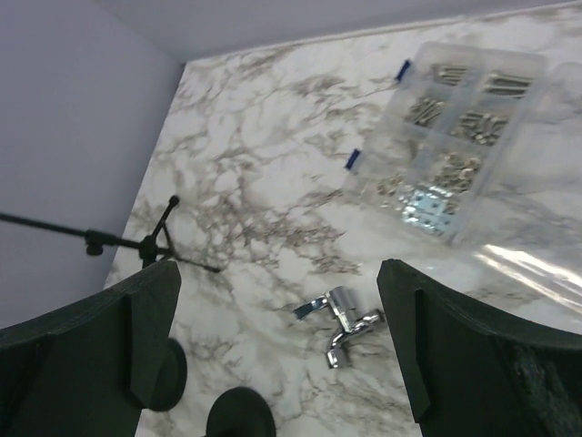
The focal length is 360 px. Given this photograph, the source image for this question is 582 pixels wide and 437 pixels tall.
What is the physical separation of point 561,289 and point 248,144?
0.46 metres

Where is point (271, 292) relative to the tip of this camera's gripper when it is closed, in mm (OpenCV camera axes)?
(-24, 79, 338)

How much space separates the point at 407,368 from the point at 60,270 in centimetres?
78.7

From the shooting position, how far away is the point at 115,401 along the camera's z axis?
3.74 inches

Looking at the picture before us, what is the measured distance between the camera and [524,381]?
0.185 ft

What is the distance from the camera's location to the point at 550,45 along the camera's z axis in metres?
0.36

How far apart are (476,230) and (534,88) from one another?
15.1 centimetres

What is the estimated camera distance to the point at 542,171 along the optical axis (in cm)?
33.8

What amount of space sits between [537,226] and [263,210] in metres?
0.34

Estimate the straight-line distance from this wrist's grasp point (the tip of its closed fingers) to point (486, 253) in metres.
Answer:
0.28

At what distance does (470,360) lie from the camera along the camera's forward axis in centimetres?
7.3

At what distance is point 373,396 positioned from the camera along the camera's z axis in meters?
0.37

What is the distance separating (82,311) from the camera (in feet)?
0.29

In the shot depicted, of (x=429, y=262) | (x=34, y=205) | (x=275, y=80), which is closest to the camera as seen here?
(x=429, y=262)

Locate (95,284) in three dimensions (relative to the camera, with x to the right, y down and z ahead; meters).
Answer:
(-0.431, 0.140, 0.773)

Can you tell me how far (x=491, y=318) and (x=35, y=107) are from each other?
790 millimetres

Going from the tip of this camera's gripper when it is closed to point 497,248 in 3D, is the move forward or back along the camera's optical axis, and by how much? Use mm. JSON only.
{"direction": "forward", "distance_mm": 194}

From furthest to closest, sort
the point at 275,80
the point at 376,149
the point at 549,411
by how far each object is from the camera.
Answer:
the point at 275,80, the point at 376,149, the point at 549,411

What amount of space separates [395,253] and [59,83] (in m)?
0.68

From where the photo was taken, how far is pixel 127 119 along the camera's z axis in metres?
0.77

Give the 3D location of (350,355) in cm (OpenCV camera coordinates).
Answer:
(6.4, 15.1, 39.9)

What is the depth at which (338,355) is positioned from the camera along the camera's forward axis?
15.43 inches

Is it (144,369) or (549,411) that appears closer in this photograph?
(549,411)

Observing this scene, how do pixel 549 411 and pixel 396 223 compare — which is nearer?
pixel 549 411

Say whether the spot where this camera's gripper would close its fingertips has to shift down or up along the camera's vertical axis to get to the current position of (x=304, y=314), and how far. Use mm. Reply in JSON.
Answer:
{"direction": "down", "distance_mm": 88}

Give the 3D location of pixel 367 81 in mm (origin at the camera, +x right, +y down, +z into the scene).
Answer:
(102, -190, 486)
